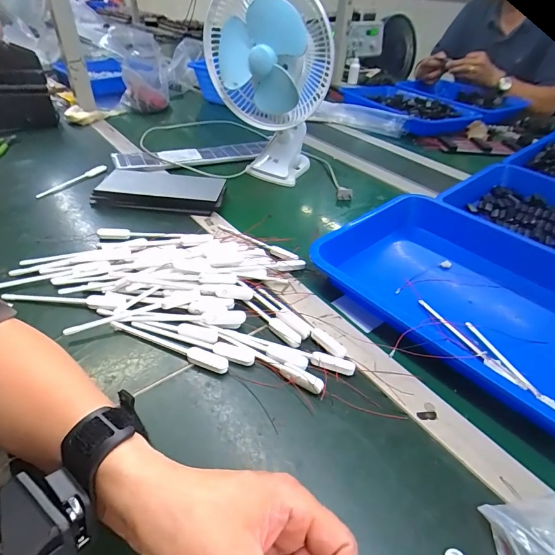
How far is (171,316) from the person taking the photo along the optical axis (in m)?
0.411

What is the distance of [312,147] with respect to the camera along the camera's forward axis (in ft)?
2.839

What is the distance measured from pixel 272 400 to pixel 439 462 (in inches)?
6.11

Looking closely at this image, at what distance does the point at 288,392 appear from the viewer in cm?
35.7

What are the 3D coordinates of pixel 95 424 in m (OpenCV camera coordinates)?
(-0.111, 0.089, 0.221)

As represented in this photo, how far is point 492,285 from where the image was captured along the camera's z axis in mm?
484

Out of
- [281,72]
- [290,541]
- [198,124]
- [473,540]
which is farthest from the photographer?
[198,124]

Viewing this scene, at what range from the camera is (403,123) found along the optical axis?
909 millimetres

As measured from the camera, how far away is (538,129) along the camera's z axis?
39.25 inches

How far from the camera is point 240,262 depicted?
0.449 m

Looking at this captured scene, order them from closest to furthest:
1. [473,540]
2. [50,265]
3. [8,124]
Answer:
[473,540] < [50,265] < [8,124]

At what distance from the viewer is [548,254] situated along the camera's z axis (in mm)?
491

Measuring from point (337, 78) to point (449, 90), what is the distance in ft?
1.666

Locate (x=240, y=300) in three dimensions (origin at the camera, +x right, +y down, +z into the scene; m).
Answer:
(-0.045, 0.027, 0.436)

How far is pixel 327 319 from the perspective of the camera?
0.432m

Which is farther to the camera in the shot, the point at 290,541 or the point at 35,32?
the point at 35,32

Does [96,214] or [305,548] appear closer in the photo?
[305,548]

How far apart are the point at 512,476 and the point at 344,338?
189 mm

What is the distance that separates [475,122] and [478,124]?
0.42 inches

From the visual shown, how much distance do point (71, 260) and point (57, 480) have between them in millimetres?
321

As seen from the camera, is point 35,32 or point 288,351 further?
point 35,32

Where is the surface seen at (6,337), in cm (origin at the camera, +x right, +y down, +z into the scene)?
(-21.7, 4.8, 29.2)

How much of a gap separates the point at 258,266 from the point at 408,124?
26.85 inches
